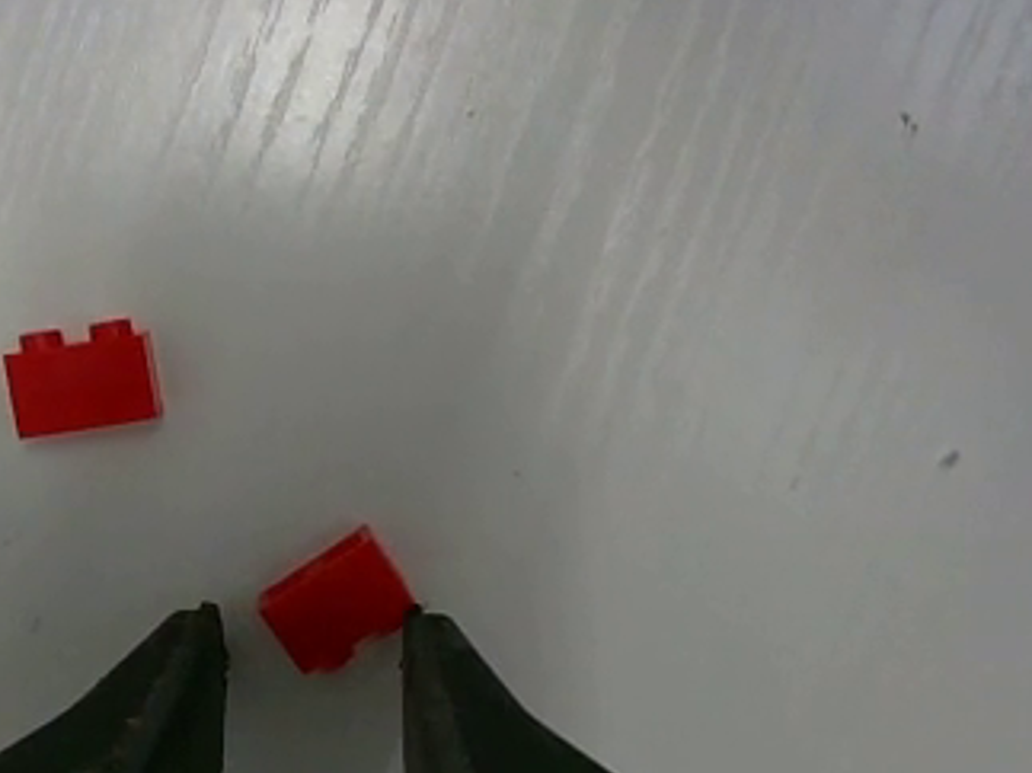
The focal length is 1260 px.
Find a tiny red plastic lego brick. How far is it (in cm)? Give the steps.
Pixel: (100, 384)
Edges: (12, 390), (153, 366)
Size in the image = √((153 − 12)² + (390 − 366)²) = 143 px
Actual size ≈ 1.6 cm
Depth = focal length × actual size / size in the image = 1260 × 1.6 / 143 = 14.1 cm
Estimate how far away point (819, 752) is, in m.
0.16
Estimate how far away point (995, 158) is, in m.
0.15
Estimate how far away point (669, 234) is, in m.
0.14
